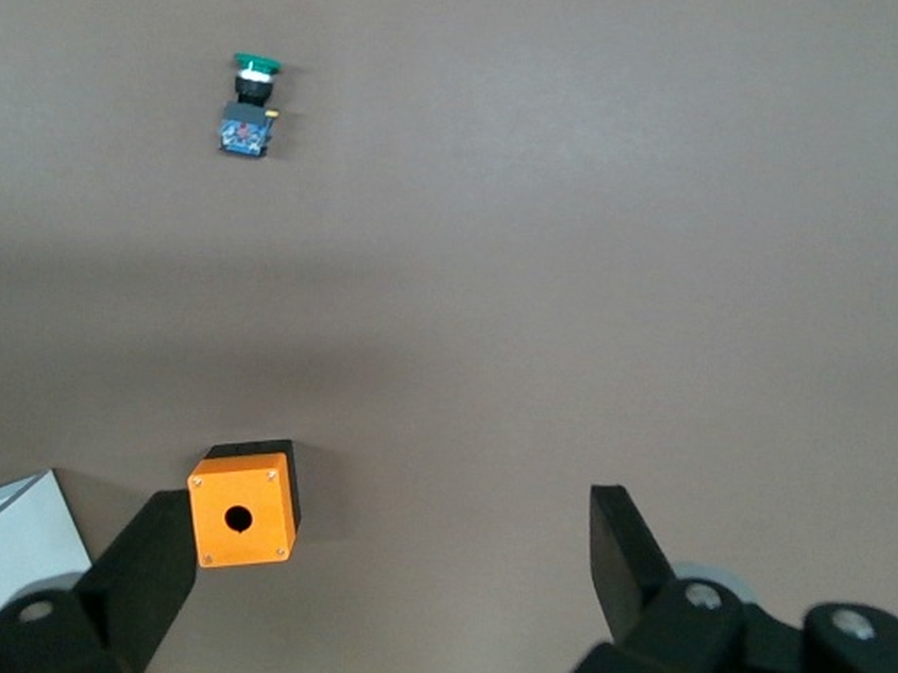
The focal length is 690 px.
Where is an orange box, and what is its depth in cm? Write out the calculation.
Location: (243, 486)
Edge pixels: (238, 445), (249, 562)
Apparent size = sqrt((249 - 238)^2 + (562 - 445)^2) = 118 px
True size: about 9.5 cm
Distance from the camera = focal length * true size / apparent size = 690 * 9.5 / 118 = 55.6 cm
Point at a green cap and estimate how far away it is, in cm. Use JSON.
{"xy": [250, 62], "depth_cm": 53.2}
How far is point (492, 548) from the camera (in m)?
0.613
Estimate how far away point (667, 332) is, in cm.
59.1
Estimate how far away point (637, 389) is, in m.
0.597
